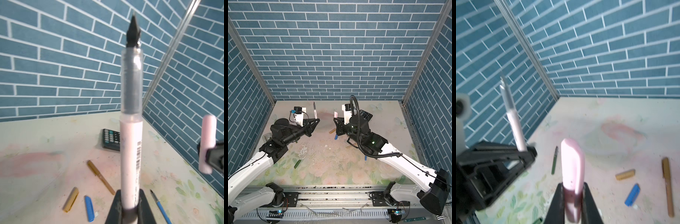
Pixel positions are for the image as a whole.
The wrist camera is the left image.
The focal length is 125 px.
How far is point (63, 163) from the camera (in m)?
0.413
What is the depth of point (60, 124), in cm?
52.7
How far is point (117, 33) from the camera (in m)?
0.496
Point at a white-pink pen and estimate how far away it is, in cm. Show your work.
Pixel: (131, 155)
Opposite edges: (120, 119), (142, 119)
Apparent span = 142 − 120 = 22 px
Real span ≈ 1.2 cm
Distance from the camera = focal length × real span / apparent span = 125 × 1.2 / 22 = 6.8 cm
